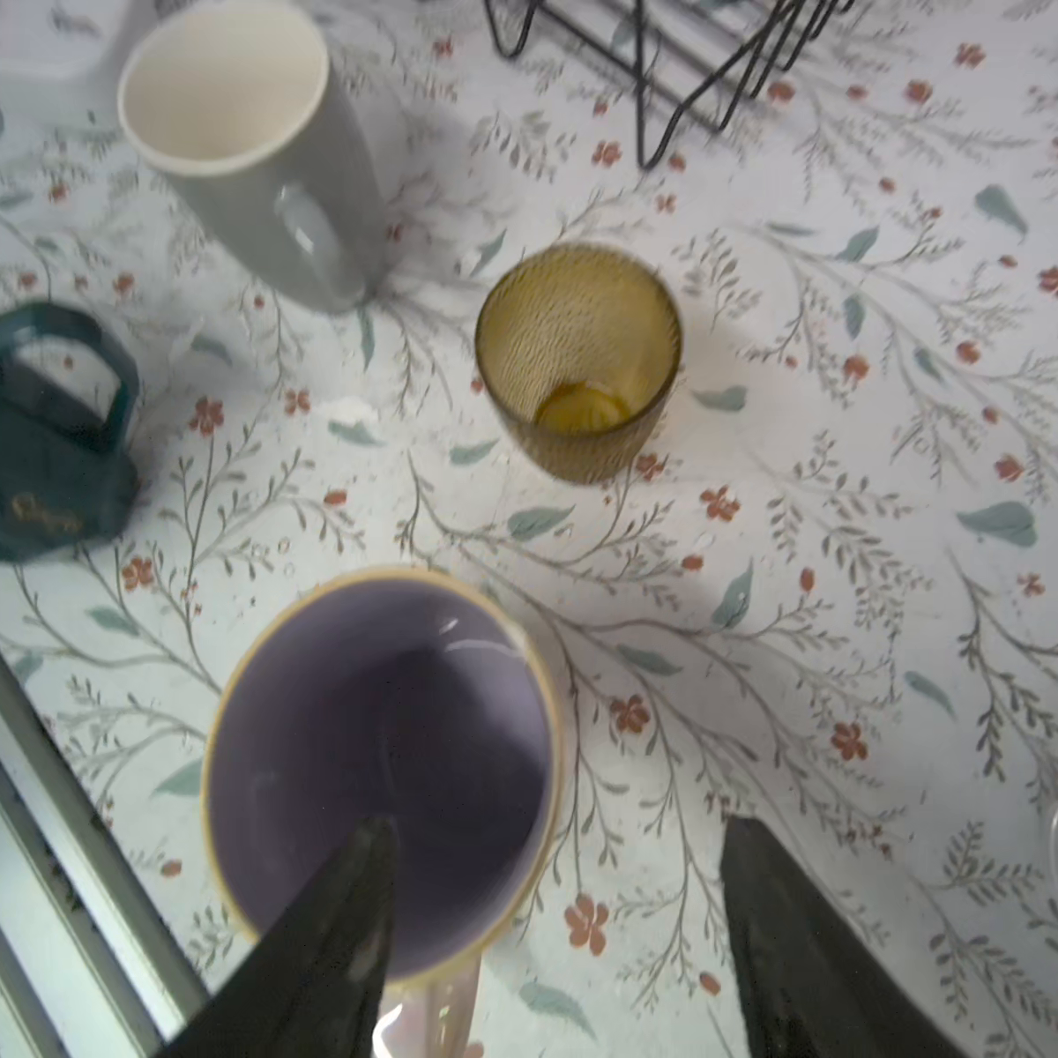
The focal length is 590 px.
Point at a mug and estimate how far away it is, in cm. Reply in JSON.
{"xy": [234, 104], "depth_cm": 25.1}
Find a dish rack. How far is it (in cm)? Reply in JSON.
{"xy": [698, 53], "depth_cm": 35.0}
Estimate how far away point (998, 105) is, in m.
0.325
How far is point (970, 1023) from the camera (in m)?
0.212
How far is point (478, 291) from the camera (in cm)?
31.3
